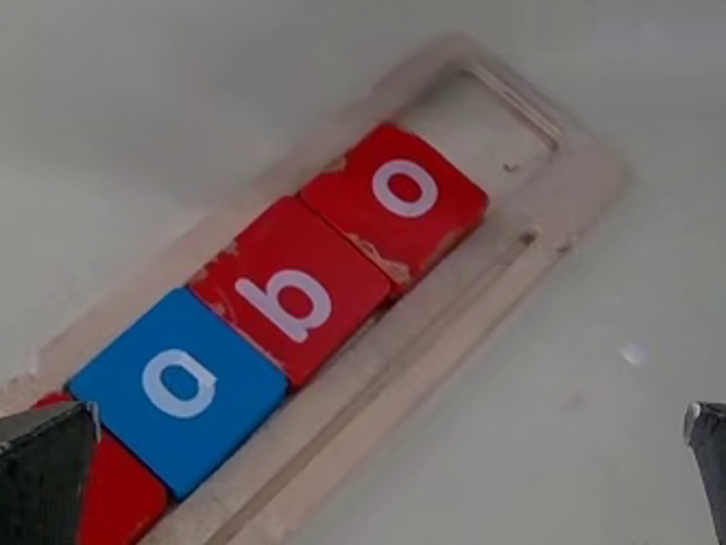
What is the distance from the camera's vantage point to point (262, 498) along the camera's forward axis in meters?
0.156

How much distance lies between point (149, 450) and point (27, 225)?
59 mm

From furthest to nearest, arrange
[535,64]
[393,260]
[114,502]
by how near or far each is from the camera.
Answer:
[535,64] > [393,260] > [114,502]

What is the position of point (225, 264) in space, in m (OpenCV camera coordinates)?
(-0.028, -0.001, 0.173)

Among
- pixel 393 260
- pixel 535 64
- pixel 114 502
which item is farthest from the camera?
pixel 535 64

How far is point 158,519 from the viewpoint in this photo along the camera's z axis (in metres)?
0.150

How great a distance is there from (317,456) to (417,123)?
8.4 cm

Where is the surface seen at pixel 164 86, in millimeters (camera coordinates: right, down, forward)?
(-46, -43, 201)

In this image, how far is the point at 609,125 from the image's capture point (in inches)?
8.50

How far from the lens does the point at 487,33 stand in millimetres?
222

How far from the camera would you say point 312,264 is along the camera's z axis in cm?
17.6

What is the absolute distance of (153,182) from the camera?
189mm

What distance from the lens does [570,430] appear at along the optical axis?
17.6cm

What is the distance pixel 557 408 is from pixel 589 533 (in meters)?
0.026

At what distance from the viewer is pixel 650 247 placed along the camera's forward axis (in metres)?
0.201

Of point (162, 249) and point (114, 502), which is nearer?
point (114, 502)

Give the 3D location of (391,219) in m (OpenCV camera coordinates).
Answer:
(0.006, -0.011, 0.183)

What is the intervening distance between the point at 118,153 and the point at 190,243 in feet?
0.094

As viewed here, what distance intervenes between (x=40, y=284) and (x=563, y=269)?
0.112m

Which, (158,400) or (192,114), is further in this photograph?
(192,114)

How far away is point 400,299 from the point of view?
182mm

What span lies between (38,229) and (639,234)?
0.439 ft
